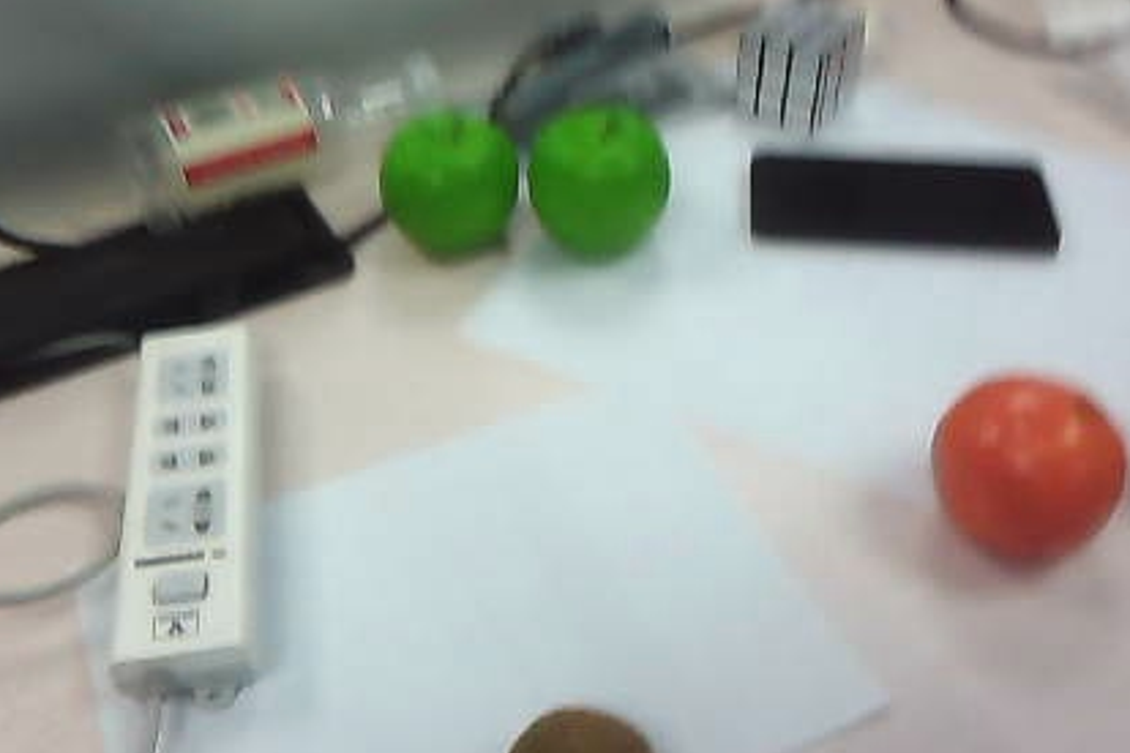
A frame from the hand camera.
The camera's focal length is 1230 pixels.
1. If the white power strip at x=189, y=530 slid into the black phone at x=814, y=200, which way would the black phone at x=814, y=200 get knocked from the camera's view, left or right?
Right
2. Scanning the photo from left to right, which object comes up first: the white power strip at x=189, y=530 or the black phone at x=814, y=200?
The white power strip
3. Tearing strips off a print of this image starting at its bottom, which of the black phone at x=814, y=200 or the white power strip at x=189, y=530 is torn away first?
The white power strip
